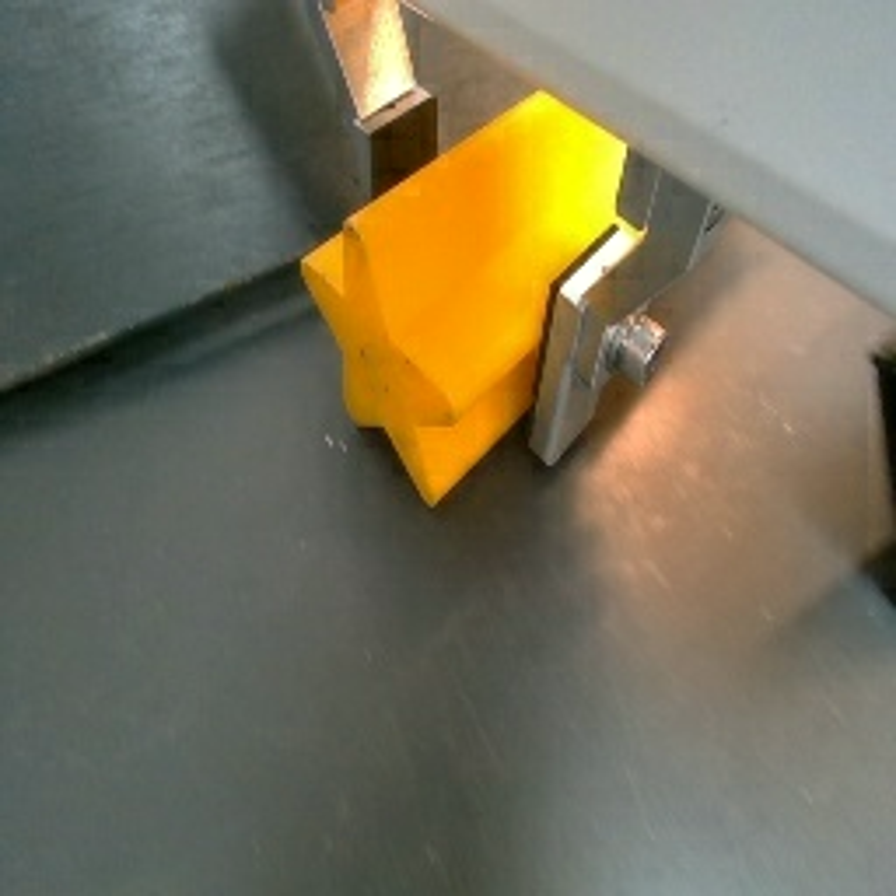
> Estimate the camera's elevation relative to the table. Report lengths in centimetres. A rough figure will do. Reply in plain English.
The lens's height over the table is 11 centimetres.
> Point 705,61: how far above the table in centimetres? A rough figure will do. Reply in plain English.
Relative to the table, the height of point 705,61 is 9 centimetres.
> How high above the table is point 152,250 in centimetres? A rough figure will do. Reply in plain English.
Point 152,250 is 2 centimetres above the table.
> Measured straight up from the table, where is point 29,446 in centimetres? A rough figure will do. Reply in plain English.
Relative to the table, the height of point 29,446 is 0 centimetres.
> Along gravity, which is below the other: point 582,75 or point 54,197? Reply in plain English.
The one that's lower is point 54,197.
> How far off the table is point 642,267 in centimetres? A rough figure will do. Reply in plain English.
Measured up from the table, point 642,267 is at 5 centimetres.
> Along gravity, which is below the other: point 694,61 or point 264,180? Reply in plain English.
The one that's lower is point 264,180.
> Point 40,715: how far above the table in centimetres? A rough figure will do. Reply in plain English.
Measured up from the table, point 40,715 is at 0 centimetres.
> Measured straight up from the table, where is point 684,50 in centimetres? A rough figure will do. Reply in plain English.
Relative to the table, the height of point 684,50 is 9 centimetres.
